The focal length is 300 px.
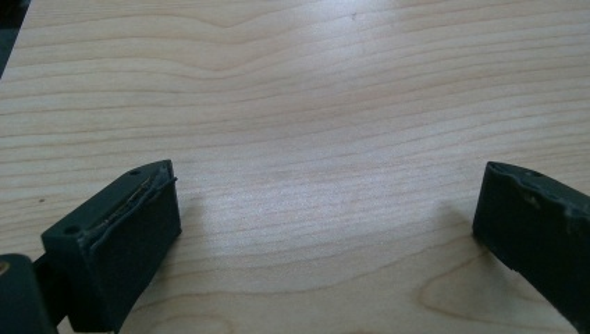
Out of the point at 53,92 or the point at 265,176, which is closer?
the point at 265,176

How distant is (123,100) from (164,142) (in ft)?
0.123

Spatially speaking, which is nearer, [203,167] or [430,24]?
[203,167]

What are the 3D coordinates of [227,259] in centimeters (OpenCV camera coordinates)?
(-2.9, 3.9, 12.7)

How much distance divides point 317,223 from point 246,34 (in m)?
0.120

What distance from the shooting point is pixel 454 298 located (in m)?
0.121

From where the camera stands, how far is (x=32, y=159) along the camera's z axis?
0.148m

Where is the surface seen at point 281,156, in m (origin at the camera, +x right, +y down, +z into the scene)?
(-0.006, -0.005, 0.146)

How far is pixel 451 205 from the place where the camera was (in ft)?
0.444

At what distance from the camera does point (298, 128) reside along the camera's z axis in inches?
5.98

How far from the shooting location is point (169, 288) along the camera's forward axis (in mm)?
109

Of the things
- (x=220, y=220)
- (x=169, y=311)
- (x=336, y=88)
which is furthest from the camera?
(x=336, y=88)

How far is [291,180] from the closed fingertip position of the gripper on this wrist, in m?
0.030

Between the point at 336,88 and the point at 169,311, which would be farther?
the point at 336,88

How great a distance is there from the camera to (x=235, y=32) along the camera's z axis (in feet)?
0.587

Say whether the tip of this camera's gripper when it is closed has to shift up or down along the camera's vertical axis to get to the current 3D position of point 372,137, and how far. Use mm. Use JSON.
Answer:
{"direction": "up", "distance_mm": 22}

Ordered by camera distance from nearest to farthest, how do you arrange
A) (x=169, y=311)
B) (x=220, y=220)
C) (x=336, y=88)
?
(x=169, y=311) → (x=220, y=220) → (x=336, y=88)

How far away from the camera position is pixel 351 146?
14.7 centimetres

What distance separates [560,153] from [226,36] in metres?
0.186

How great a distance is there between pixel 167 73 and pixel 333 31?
9.8cm

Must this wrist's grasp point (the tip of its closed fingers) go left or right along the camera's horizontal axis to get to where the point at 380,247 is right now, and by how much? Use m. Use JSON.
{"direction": "right", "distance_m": 0.027}

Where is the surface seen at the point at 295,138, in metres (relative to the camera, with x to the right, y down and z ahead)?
(0.000, -0.014, 0.150)

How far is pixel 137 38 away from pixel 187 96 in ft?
0.186

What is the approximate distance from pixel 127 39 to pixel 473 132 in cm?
20.0

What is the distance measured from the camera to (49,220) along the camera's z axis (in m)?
0.137

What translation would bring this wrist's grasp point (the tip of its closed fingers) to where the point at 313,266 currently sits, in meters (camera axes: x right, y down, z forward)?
(-0.002, 0.034, 0.012)

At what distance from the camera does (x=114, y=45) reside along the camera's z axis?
17.7 cm
